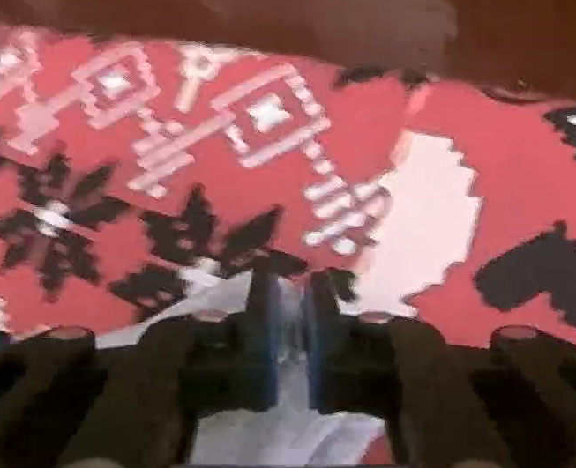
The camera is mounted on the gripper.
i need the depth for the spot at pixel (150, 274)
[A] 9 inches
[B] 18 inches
[A]
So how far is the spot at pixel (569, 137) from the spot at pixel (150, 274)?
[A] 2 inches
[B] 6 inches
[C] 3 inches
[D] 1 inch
[B]
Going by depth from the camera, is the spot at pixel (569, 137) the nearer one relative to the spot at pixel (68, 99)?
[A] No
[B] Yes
[B]
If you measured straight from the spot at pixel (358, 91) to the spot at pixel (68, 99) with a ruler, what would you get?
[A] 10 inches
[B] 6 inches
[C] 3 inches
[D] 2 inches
[B]
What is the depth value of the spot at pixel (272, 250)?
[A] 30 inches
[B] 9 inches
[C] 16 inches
[B]
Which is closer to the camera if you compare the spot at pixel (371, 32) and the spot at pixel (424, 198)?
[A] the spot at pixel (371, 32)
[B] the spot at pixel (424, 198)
[B]
